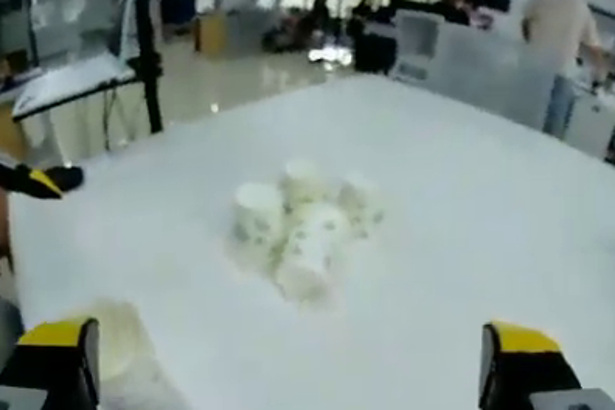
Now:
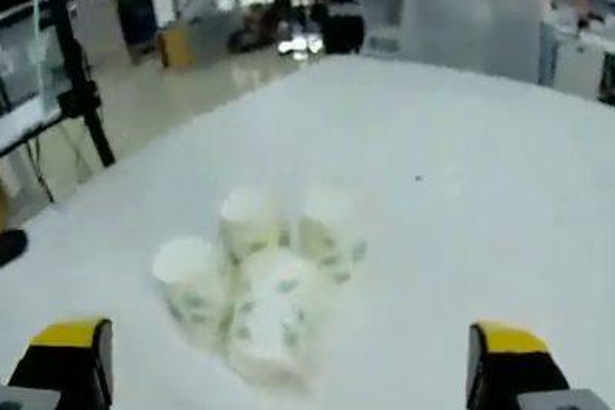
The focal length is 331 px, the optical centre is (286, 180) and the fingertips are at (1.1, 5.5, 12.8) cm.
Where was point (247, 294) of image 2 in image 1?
[301, 227]
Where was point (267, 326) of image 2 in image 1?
[314, 250]
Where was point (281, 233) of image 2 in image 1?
[324, 196]
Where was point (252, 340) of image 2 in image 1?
[303, 256]
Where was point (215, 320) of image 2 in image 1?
[268, 246]
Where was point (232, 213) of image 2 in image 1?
[294, 172]
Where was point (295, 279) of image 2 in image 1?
[336, 223]
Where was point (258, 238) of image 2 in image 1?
[308, 195]
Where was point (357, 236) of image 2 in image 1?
[379, 208]
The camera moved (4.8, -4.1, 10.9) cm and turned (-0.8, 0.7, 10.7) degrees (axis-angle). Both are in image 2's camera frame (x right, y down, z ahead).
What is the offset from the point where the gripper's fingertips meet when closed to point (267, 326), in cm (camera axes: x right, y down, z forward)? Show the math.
In image 1: (314, 250)
Lens distortion: too large to triangulate
Estimated depth: about 20.6 cm
Right of the camera: about -1.2 cm
Down from the camera: about 9.8 cm
From the fingertips = (right, down, depth) - fingertips = (-1.2, 9.8, 20.6) - (1.1, 5.5, 12.8) = (-2.3, 4.3, 7.8) cm
Between the fingers? no
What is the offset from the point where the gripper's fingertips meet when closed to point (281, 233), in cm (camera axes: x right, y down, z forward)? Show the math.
In image 1: (324, 196)
Lens distortion: small
With the camera's turn undone = (324, 196) rotated by (0.8, -0.7, -10.7) degrees = (322, 184)
Shift in y = 184 - 233 = -49 px
Pixels from centre = 184 - 180 = 4 px
Depth = (focal length * move down - pixels from centre * move ahead) / shift = (331 * (-4.1) - 4 * 10.9) / (-49) = (-1357.1 - 43.6) / (-49) = -1400.7 / (-49) = 28.6 cm
Right of the camera = (x - centre x) * depth / focal length = (281 - 286) * 28.6 / 331 = -0.4 cm
Down from the camera = (y - centre y) * depth / focal length = (233 - 180) * 28.6 / 331 = 4.6 cm
From the fingertips = (right, down, depth) - fingertips = (-0.4, 4.6, 28.6) - (1.1, 5.5, 12.8) = (-1.5, -0.9, 15.8) cm
Between the fingers? no
